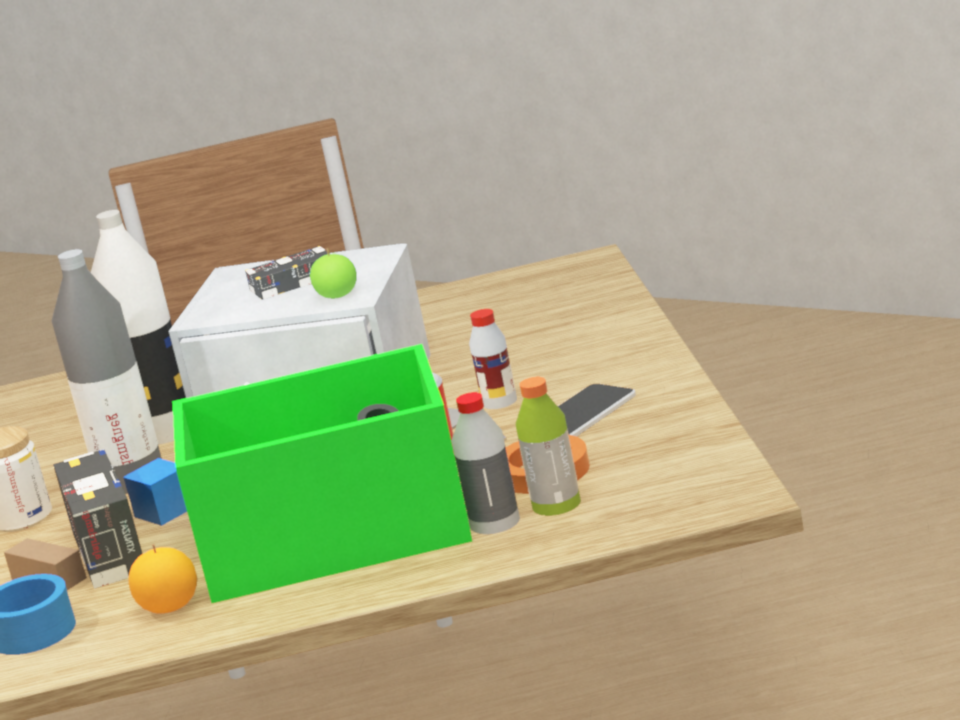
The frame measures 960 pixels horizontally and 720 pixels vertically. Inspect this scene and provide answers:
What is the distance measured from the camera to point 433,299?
3269mm

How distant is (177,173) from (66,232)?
100.31 inches

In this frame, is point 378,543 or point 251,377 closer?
point 378,543

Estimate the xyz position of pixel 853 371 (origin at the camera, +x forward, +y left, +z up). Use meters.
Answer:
(4.677, -0.785, -0.024)

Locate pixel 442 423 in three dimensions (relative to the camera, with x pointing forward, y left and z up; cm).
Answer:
(244.9, 4.1, -7.0)

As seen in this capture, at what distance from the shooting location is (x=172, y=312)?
411.0 centimetres

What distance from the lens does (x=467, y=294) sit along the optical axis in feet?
10.70

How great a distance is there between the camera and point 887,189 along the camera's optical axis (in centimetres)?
480.4

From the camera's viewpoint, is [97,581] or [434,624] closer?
[97,581]

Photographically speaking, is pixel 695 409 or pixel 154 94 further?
pixel 154 94

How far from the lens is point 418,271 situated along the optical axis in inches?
225.22

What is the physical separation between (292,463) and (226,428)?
20.3 cm

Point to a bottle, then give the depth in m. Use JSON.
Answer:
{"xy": [141, 317], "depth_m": 2.886}

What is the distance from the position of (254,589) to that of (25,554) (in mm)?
308

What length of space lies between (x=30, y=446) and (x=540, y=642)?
4.385ft

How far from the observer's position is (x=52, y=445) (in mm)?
3019

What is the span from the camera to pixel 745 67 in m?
4.89

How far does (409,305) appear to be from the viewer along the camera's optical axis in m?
2.98
